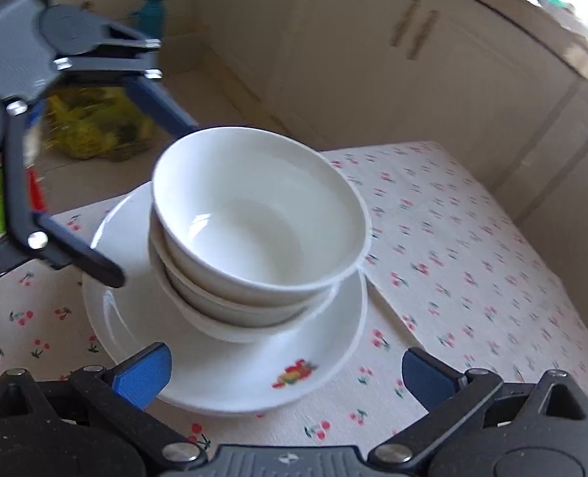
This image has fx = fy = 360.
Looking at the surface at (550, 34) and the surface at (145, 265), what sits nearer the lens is the surface at (145, 265).
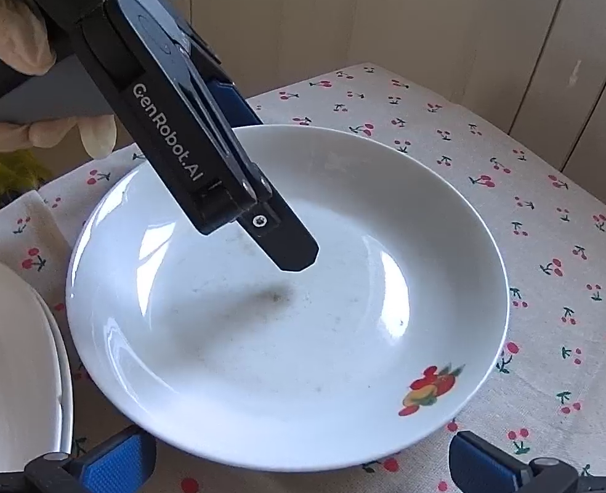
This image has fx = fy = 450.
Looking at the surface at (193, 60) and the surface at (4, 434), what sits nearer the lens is the surface at (4, 434).
